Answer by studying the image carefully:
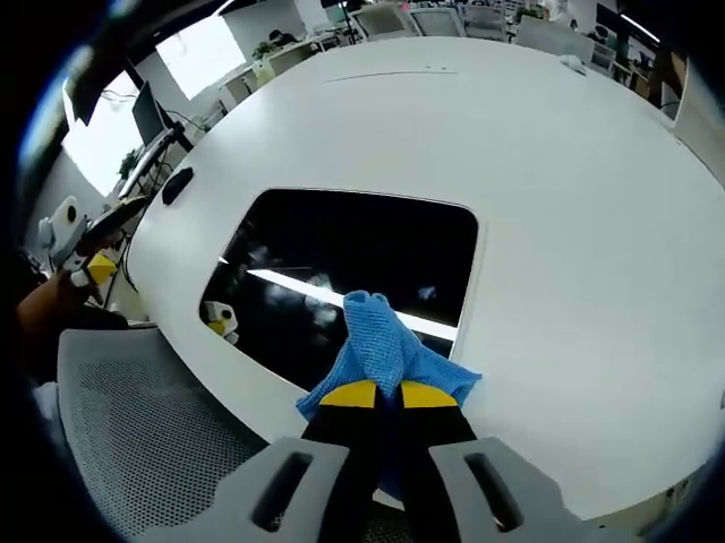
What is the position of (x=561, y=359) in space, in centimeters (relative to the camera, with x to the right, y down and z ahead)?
(11.9, 5.4, 10.9)

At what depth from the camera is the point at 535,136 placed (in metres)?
0.19

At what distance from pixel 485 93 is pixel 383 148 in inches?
8.43

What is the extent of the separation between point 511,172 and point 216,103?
4922mm

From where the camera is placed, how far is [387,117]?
0.847 ft

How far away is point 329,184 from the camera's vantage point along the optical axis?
0.717ft

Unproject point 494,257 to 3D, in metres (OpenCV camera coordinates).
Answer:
(0.083, -0.012, 0.149)

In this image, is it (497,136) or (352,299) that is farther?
(497,136)

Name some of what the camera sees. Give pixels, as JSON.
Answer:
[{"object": "mirror", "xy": [363, 266]}, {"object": "mesh chair", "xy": [147, 441]}]

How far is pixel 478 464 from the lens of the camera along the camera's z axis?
0.05 m

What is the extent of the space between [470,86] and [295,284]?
38.8cm

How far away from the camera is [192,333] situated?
18.9 cm

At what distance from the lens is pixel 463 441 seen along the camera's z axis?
0.197ft

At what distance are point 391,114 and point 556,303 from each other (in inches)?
11.12

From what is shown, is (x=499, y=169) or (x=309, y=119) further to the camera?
(x=309, y=119)

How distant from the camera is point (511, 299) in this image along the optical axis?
0.13 m

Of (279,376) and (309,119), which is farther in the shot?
(309,119)

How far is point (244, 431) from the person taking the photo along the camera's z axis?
14.1 centimetres
